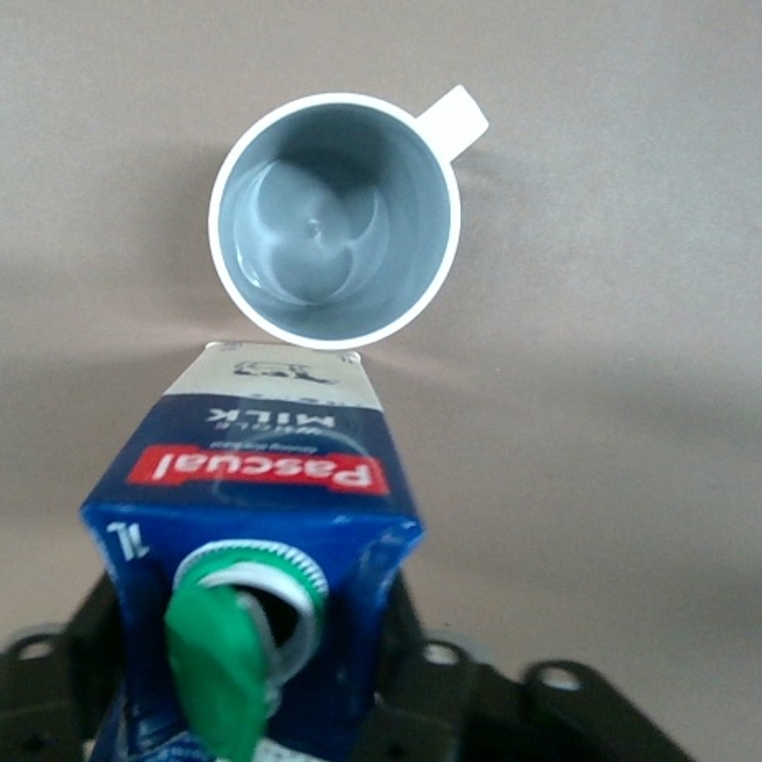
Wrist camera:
How far away along the pointing direction is the cup from the gripper fingertips?
Options: 8.0 centimetres | 14.2 centimetres
-> 14.2 centimetres
Tell me the sideways offset of the green cap relative to the end effector.
-> Left 0.3 centimetres.
left or right of the gripper, the cup?
Options: right | left
-> right
